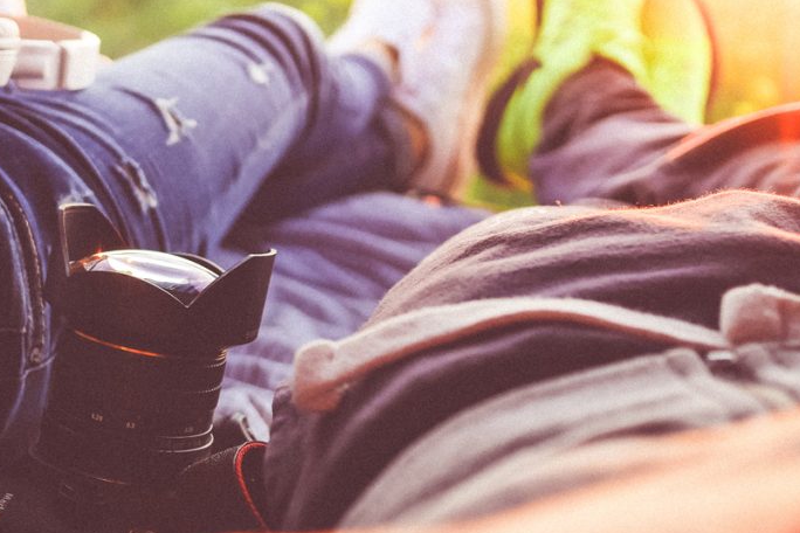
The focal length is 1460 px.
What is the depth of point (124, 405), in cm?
64.7
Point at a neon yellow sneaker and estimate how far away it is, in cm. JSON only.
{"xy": [573, 28], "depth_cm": 132.9}
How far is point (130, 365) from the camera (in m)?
0.639
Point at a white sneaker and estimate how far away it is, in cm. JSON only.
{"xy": [455, 76], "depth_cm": 137.9}
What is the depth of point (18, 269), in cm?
71.8
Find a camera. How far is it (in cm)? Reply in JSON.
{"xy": [131, 408], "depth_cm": 64.8}
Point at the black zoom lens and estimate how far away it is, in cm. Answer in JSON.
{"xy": [145, 360], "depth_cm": 63.8}
